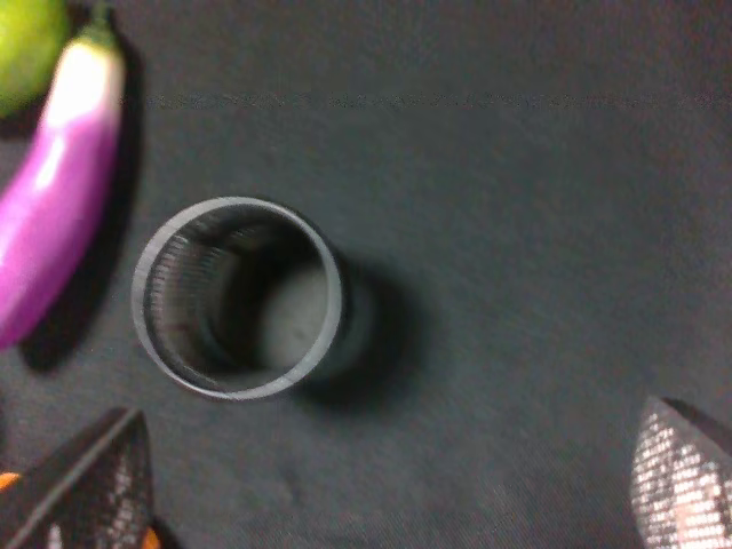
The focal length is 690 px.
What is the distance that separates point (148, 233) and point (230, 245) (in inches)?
2.74

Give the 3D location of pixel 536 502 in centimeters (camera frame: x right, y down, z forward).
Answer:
(9.2, 12.4, 38.4)

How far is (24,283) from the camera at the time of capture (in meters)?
0.352

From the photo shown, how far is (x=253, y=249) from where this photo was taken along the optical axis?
370mm

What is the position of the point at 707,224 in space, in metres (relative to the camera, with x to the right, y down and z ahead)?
(0.185, -0.028, 0.383)

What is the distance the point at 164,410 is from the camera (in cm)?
39.0

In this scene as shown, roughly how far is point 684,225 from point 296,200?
213 mm

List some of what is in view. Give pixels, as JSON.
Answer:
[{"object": "black mesh cup", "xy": [238, 299]}]

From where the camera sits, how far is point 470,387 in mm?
386

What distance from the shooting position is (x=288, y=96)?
39.0cm

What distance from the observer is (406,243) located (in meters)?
0.387

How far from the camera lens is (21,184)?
0.354m

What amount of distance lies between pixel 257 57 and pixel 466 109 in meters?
0.119

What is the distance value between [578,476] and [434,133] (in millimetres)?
204

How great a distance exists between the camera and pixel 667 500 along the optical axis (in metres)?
0.102

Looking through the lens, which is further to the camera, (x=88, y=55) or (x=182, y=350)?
(x=88, y=55)

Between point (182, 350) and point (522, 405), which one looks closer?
point (182, 350)

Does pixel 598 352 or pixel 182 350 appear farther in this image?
pixel 598 352
